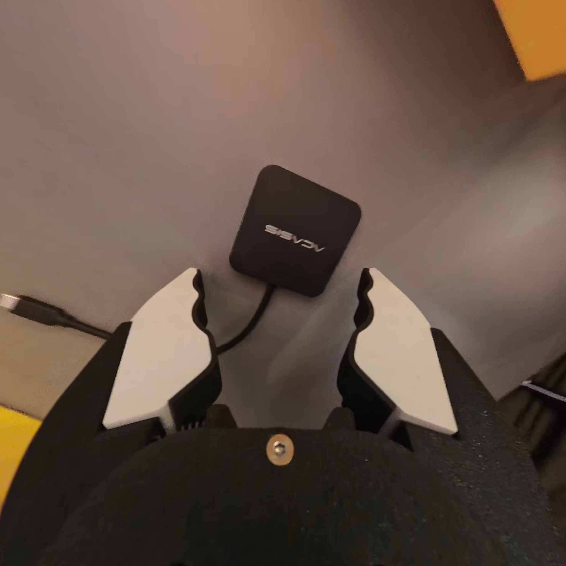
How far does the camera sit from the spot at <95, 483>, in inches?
Around 1.9 inches
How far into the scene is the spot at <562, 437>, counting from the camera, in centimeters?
Around 23.8 centimeters
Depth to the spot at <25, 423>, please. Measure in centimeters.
Around 16.7 centimeters
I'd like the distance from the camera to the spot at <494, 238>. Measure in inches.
Around 6.3 inches
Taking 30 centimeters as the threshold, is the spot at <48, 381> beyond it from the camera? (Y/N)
N
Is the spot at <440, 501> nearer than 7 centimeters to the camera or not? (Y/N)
Y
